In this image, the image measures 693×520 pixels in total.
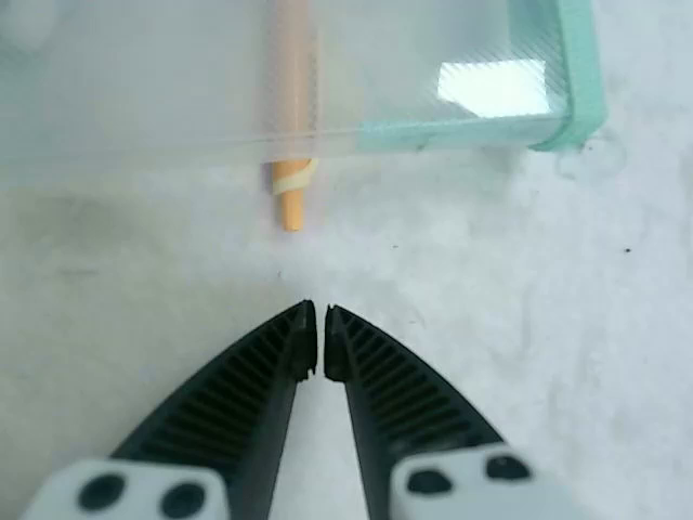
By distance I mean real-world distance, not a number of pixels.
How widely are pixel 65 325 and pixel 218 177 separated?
0.215ft

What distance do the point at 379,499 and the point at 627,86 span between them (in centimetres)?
16.4

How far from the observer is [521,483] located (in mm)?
73

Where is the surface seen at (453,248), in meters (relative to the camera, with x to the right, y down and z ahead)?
(0.033, -0.004, 0.165)

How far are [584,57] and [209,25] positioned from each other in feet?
0.399

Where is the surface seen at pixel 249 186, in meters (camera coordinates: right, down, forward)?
(-0.035, -0.024, 0.160)

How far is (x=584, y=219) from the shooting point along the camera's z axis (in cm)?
17.0

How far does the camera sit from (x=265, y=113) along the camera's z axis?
15.8 cm

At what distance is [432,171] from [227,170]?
68 mm

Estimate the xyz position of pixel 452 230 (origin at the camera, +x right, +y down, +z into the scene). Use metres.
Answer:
(0.032, -0.010, 0.166)

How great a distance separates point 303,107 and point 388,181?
0.037m

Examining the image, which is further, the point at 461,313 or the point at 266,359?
the point at 461,313

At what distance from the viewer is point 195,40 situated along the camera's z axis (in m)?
0.159

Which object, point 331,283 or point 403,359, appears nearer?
point 403,359

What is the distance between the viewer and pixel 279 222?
16.0cm

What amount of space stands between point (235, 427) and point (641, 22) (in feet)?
0.631

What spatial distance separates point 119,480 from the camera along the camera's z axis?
0.074m

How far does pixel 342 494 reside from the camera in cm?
15.3

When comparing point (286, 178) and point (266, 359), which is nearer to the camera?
point (266, 359)

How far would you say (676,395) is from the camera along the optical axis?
0.544 ft

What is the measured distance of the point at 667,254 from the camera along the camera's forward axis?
171mm
